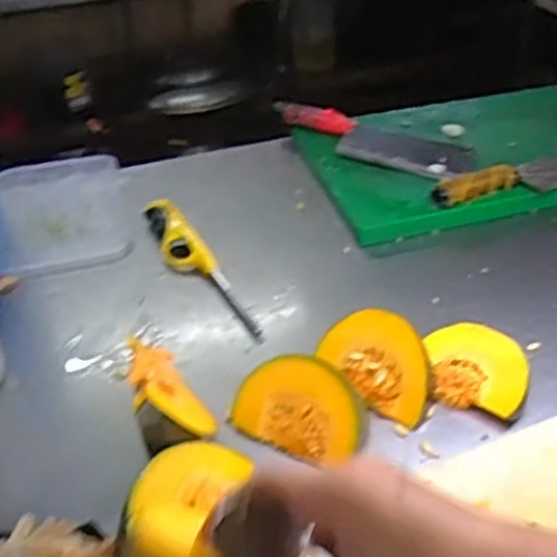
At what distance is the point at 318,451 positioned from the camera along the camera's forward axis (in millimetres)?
611

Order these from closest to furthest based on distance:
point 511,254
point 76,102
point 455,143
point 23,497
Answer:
point 23,497 < point 511,254 < point 455,143 < point 76,102

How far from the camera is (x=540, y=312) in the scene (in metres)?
0.76

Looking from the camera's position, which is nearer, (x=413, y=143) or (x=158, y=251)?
(x=158, y=251)

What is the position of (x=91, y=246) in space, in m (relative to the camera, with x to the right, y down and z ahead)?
(-0.220, -0.037, 0.929)

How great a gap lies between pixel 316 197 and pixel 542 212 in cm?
28.7

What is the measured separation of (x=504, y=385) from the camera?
0.64 metres

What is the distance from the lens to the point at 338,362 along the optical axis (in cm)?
68.3

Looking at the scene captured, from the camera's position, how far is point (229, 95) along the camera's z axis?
278.9 centimetres

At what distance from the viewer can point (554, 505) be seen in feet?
1.76

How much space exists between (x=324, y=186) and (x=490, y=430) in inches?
17.20

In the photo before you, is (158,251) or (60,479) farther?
(158,251)

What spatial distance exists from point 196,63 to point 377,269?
2.10 meters

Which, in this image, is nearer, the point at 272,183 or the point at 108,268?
the point at 108,268

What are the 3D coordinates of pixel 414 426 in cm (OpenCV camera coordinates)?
(11.9, 13.0, 64.0)

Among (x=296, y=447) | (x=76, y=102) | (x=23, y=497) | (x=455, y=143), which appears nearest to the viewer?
(x=296, y=447)

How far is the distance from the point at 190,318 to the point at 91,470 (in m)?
0.19

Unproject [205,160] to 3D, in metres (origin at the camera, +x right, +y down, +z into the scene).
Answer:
(-0.104, -0.173, 1.134)

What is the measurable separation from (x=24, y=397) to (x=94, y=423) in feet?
0.24

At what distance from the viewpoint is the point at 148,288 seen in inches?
33.83

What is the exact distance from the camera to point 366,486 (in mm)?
309

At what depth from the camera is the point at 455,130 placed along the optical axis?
108.0cm

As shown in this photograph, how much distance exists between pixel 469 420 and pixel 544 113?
674 mm
